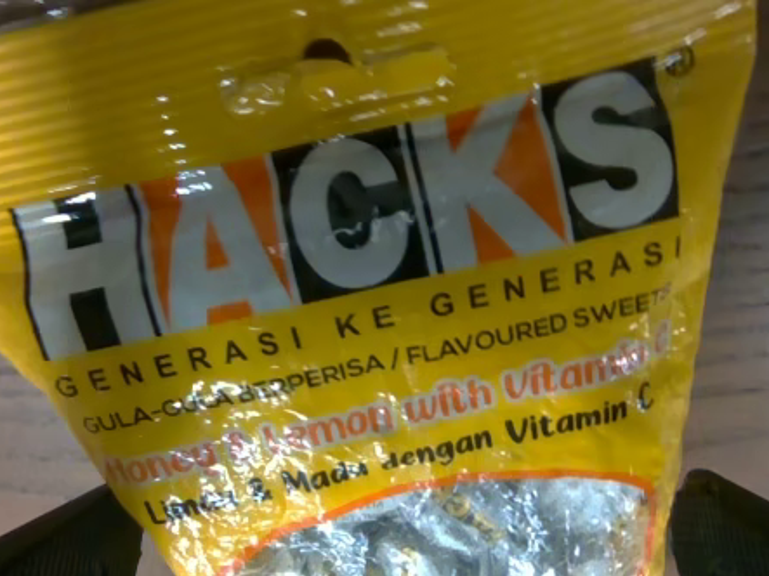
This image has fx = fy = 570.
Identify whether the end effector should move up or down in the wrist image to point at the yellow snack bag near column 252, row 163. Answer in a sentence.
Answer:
I'd say up.
